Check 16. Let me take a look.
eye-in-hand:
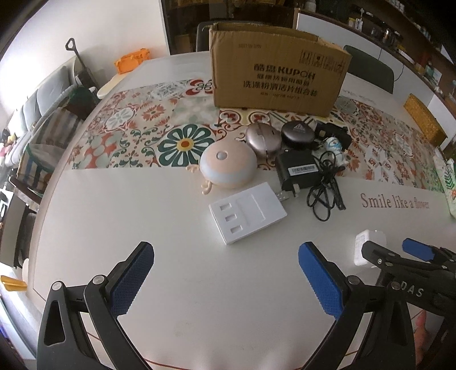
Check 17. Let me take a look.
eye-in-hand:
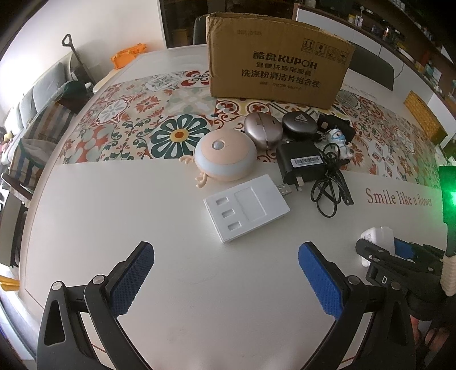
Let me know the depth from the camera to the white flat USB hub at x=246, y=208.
16.8cm
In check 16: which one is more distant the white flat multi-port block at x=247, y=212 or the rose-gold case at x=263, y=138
the rose-gold case
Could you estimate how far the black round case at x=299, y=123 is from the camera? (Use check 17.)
21.2cm
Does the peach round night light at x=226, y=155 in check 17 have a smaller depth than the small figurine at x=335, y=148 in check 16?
yes
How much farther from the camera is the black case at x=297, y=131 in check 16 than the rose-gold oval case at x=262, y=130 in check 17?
3.0cm
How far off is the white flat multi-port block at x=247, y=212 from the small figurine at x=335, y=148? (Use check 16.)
17.5cm
